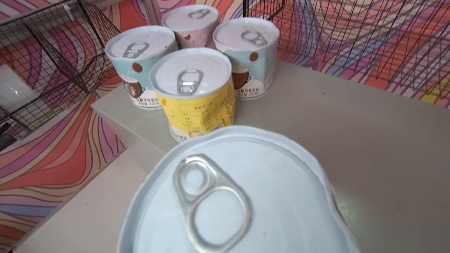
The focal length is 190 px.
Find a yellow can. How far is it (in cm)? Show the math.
Pixel: (191, 76)
Endpoints: (160, 103), (231, 78)
Size in pixels = sqrt((231 - 160)**2 + (103 - 78)**2) = 75 px
True size ~ 6.4 cm
Distance = focal length * true size / size in pixels = 190 * 6.4 / 75 = 16.2 cm
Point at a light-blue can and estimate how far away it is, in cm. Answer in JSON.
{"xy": [246, 38], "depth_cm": 21.0}
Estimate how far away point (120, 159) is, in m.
0.626
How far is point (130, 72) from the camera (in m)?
0.200
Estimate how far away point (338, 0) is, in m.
0.357
